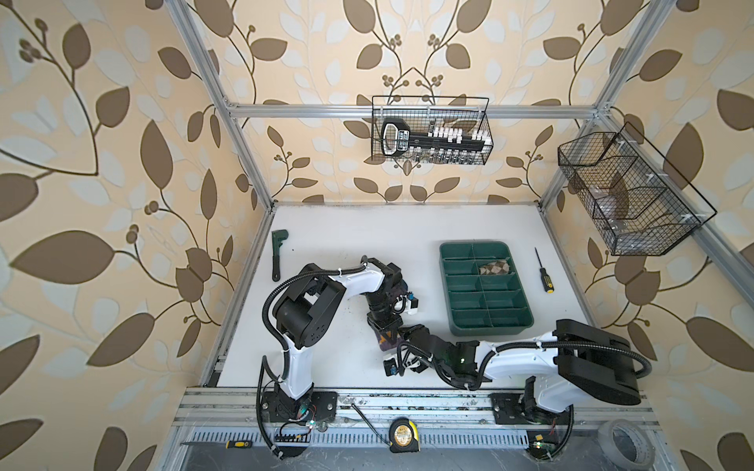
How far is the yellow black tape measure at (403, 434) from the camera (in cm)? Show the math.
Edges: (388, 435), (418, 433)
Physical size ≈ 7.1 cm
Size in the image = √((418 − 388)² + (435 − 433)²) = 30 px
Focal length ≈ 290 px
Distance from the camera = focal length × physical size ÷ size in the image = 290 × 7.1 ÷ 30 = 68.6 cm
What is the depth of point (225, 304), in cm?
96.7
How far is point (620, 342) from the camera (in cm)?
46.4
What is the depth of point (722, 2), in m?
0.649
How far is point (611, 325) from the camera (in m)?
0.893
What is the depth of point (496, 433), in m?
0.717
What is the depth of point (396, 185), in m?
1.177
